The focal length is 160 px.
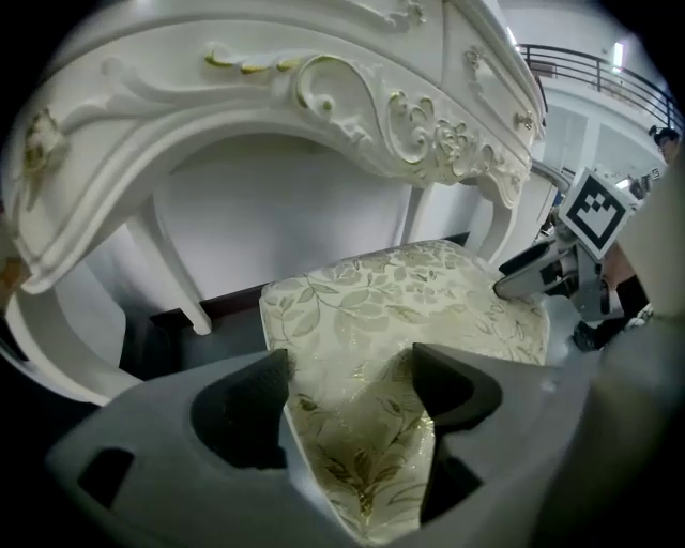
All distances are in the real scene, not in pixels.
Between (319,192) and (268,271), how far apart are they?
0.317 metres

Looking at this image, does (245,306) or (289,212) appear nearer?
(289,212)

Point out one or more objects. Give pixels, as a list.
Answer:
- dressing table (321, 97)
- stool (397, 301)

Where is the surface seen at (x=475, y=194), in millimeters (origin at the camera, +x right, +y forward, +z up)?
(983, 958, 609)

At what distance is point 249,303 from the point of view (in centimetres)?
56.2

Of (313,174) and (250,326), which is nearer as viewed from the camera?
(313,174)

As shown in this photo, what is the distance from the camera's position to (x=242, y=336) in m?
0.488

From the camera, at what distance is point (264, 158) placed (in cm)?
33.9

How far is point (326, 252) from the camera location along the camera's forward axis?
2.033 ft

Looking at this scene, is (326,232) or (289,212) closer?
(289,212)

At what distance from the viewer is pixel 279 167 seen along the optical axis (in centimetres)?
37.2

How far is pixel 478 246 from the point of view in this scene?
2.985ft

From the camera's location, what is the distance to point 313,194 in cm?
46.6

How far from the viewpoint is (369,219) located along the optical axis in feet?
2.093

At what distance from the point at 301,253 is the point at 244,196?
26.2cm

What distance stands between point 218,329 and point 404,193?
0.920m

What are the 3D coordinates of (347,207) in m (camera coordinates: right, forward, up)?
(0.004, 0.552, 0.241)

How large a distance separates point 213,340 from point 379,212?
803 mm
